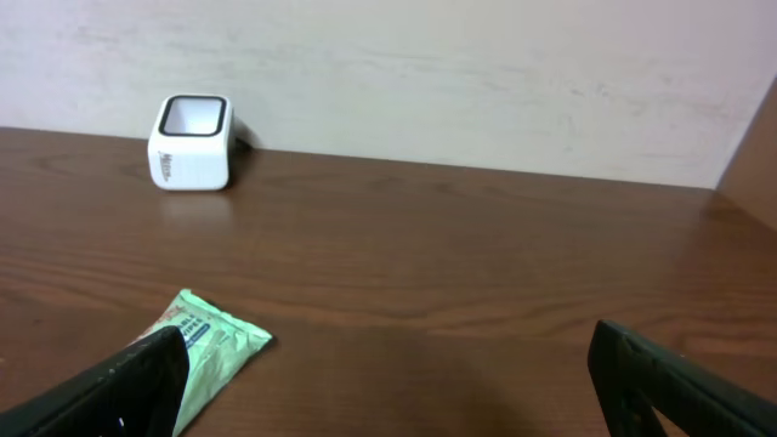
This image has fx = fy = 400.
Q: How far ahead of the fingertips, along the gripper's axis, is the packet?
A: 12.9 centimeters.
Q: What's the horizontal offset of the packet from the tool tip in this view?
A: Left: 10.8 centimeters.
